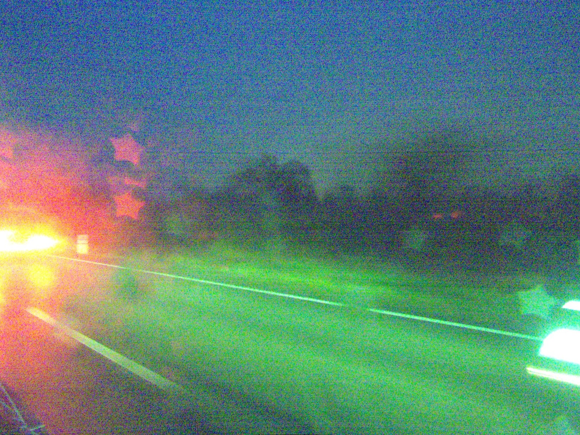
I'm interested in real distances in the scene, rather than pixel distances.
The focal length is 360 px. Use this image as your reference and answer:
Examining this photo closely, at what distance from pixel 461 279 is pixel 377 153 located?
4052 millimetres

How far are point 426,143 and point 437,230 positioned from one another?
2.43m

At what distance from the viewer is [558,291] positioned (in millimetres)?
7137

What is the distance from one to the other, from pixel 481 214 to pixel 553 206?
1409 mm

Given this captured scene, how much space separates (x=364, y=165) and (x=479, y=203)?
119 inches

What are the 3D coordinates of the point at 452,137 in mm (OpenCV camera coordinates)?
(4616, -2212, 10210)

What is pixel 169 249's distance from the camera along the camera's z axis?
1742 centimetres

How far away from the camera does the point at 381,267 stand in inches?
389

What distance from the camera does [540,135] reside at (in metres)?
7.92

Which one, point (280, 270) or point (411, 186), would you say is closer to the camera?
point (411, 186)

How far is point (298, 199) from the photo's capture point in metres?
12.1

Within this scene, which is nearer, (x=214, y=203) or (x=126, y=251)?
(x=214, y=203)

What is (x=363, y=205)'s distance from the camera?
1096 cm

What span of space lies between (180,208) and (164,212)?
1995 mm

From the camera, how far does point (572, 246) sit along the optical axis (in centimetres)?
744

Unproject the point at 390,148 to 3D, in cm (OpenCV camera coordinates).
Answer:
(284, -189, 1010)

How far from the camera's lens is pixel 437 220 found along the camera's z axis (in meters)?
9.30

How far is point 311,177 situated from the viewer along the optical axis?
41.3 ft

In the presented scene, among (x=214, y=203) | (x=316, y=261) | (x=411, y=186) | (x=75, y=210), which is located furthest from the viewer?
(x=75, y=210)

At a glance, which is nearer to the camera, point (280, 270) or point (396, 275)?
point (396, 275)

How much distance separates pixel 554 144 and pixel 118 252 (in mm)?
19382

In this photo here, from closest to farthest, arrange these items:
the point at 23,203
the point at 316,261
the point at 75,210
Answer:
1. the point at 316,261
2. the point at 75,210
3. the point at 23,203

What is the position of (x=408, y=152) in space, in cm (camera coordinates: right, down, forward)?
(337, -180, 1020)
